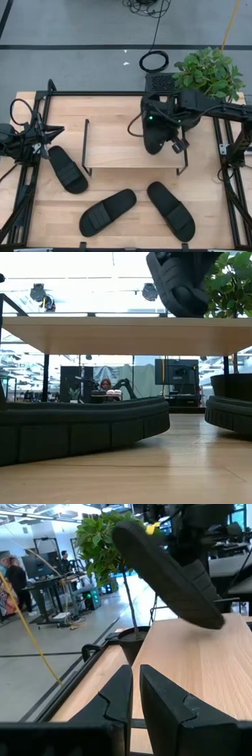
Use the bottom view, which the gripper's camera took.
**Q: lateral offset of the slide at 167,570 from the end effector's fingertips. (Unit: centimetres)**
right: 7.9 centimeters

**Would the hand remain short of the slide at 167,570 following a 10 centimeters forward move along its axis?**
yes

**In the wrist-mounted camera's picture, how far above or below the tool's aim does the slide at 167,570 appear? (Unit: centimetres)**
up: 2.4 centimeters

